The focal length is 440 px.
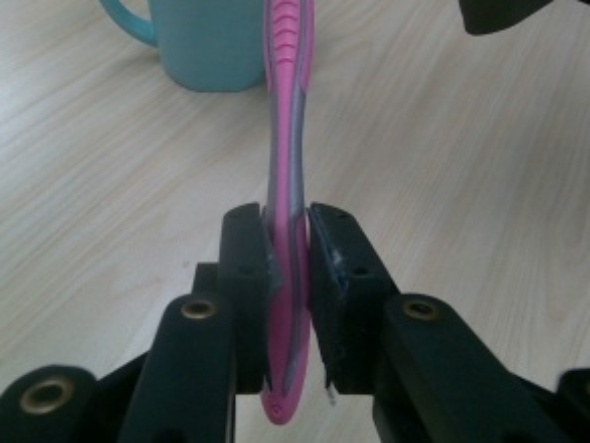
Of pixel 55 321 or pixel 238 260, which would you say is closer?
pixel 238 260

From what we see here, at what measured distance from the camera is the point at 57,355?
172mm

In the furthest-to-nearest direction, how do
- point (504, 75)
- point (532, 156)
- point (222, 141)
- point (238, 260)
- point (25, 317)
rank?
point (504, 75)
point (532, 156)
point (222, 141)
point (25, 317)
point (238, 260)

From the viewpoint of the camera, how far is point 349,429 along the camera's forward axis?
0.605ft

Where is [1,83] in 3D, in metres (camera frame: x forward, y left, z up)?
(0.242, 0.178, 0.084)

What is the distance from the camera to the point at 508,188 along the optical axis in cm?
27.9

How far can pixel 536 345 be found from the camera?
0.225 m

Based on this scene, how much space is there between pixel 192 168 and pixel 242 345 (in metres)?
0.177

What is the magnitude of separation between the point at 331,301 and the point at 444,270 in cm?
17.3

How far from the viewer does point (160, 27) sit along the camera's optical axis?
0.238 meters

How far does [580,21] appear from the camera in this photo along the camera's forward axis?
0.411 metres

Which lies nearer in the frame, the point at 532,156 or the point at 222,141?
the point at 222,141

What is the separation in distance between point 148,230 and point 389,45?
0.777 feet

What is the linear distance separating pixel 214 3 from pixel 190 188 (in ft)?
0.314

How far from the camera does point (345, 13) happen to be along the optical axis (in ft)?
1.152

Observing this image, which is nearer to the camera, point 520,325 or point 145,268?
point 145,268

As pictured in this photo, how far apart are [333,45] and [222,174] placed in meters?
0.151

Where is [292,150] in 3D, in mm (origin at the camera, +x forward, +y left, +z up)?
(92, 1, 15)

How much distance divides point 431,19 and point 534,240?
0.209 meters

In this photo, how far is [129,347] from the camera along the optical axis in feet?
0.593

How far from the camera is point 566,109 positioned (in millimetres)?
336

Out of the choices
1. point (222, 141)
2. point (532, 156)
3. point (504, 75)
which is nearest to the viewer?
point (222, 141)

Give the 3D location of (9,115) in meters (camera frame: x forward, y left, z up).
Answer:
(0.231, 0.165, 0.061)
